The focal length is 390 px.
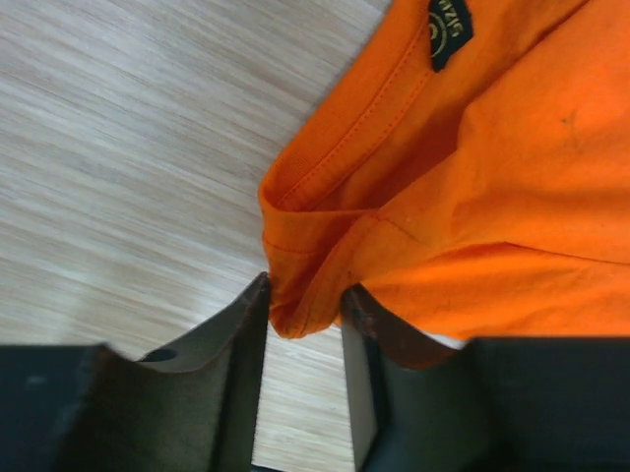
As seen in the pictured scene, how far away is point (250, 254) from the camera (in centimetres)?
15.9

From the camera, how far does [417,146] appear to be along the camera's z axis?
0.440 ft

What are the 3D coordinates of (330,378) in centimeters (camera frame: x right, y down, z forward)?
(0.7, 7.2, 20.0)

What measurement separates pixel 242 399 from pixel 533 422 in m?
0.07

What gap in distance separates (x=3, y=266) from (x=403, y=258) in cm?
15.9

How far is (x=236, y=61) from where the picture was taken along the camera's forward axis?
4.83 inches

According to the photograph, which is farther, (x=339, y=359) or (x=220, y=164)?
(x=339, y=359)

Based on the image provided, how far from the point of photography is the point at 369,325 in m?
0.10

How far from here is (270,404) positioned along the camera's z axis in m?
0.21

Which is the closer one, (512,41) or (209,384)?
(209,384)

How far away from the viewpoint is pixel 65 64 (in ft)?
0.40

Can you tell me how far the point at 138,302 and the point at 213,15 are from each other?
0.389ft

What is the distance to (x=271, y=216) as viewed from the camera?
134mm

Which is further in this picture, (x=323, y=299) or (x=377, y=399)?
(x=323, y=299)

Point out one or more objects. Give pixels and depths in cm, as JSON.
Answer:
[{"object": "small black label", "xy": [449, 29], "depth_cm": 11.7}]

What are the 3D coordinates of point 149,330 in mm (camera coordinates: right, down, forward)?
(-77, 43, 177)

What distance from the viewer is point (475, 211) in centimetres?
13.9

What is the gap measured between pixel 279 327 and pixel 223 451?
76mm
